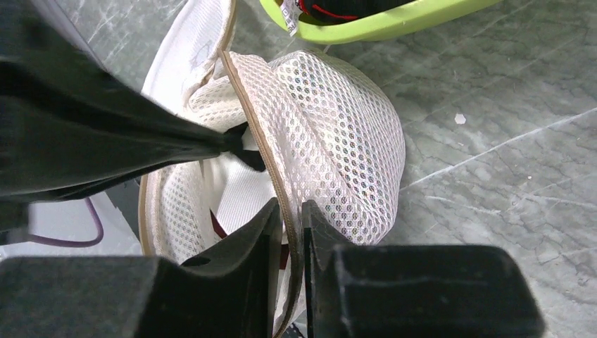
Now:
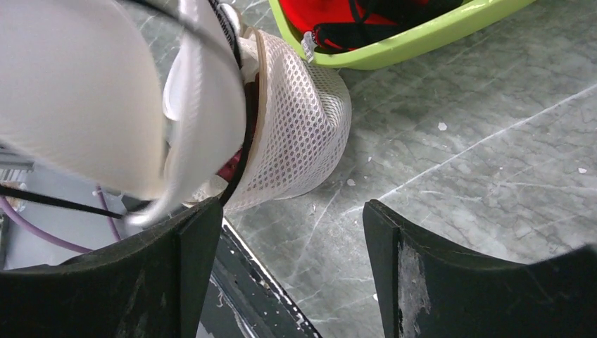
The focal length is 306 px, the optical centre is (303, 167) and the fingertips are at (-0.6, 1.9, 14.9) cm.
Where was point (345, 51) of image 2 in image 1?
[340, 21]
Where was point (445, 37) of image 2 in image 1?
[477, 5]
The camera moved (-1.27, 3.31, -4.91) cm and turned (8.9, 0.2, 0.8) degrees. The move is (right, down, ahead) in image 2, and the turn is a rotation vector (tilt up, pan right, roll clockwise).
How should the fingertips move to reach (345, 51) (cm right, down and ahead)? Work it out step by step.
In image 1: (340, 21)
Lens distortion: small
Corrected for the turn = (340, 21) rotated by (-8.9, -0.2, -0.8) degrees = (335, 75)
Shift in y = 75 - 51 = 24 px
Pixels from centre = 75 - 167 = -92 px
Depth = (focal length * move down - pixels from centre * move ahead) / shift = (306 * 3.31 - (-92) * (-4.91)) / 24 = (1012.86 - 451.72) / 24 = 561.14 / 24 = 23.4 cm
Right of the camera = (x - centre x) * depth / focal length = (345 - 303) * 23.4 / 306 = 3.2 cm
Down from the camera = (y - centre y) * depth / focal length = (51 - 167) * 23.4 / 306 = -8.9 cm
Offset = (right, down, depth) - fingertips = (3.2, -8.9, 23.4) - (-0.6, 1.9, 14.9) = (3.8, -10.8, 8.5) cm
Between the fingers? no
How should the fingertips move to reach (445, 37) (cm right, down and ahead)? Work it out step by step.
In image 1: (477, 5)
Lens distortion: small
Corrected for the turn = (477, 5) rotated by (-8.9, -0.2, -0.8) degrees = (462, 60)
Shift in y = 60 - 37 = 23 px
Pixels from centre = 60 - 167 = -107 px
Depth = (focal length * move down - pixels from centre * move ahead) / shift = (306 * 3.31 - (-107) * (-4.91)) / 23 = (1012.86 - 525.37) / 23 = 487.49 / 23 = 21.2 cm
Right of the camera = (x - centre x) * depth / focal length = (445 - 303) * 21.2 / 306 = 9.8 cm
Down from the camera = (y - centre y) * depth / focal length = (37 - 167) * 21.2 / 306 = -9.0 cm
Offset = (right, down, depth) - fingertips = (9.8, -9.0, 21.2) - (-0.6, 1.9, 14.9) = (10.4, -10.9, 6.3) cm
Between the fingers? no
